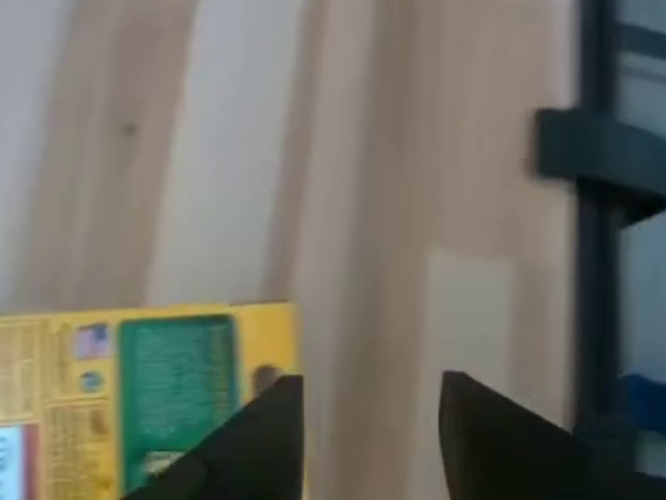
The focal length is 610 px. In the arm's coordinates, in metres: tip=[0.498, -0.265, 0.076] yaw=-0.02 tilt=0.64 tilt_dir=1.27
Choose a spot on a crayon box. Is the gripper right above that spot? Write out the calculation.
Crayon box: pixel (77, 415)
Spot straight below the gripper: (304, 420)
Error right in the image ~ -0.065 m
Error up in the image ~ 0.000 m
Image right, in the arm's axes = (cos(yaw), sin(yaw)) = (cos(-0.02), sin(-0.02)) = (1.000, -0.020)
Image up, in the arm's axes = (-sin(yaw), cos(yaw)) = (0.020, 1.000)
Move = error right * image right + error up * image up = -0.065 * (1.000, -0.020) + 0.000 * (0.020, 1.000) = (-0.065, 0.001) m
Target = tip + move = (0.498, -0.265) + (-0.065, 0.001) = (0.433, -0.264) m
Distance to move = sqrt((-0.065)**2 + 0.001**2) = 0.065 m
Lined up (within 0.02 m)? 0.065 >= 0.02, so no
